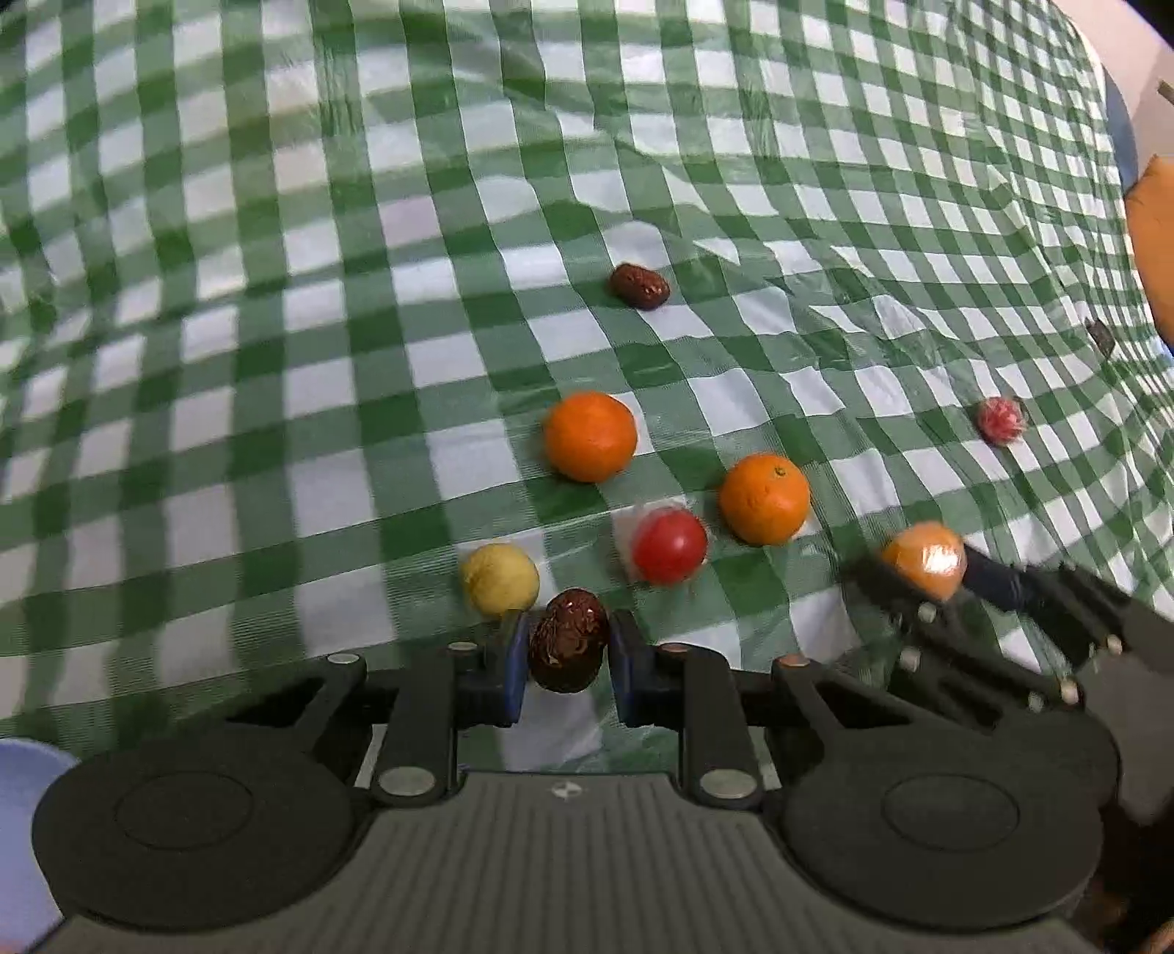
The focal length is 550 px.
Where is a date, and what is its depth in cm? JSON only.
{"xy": [567, 650], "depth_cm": 13.1}
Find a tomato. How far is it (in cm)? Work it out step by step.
Location: (670, 547)
Edge pixels: (640, 573), (696, 517)
Size in the image = √((696 − 640)² + (573 − 517)²) = 79 px
Real size ≈ 2.8 cm
Depth = focal length × real size ÷ size in the image = 550 × 2.8 ÷ 79 = 19.5 cm
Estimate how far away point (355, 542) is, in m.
0.194
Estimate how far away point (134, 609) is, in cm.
16.3
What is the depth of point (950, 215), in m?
0.371
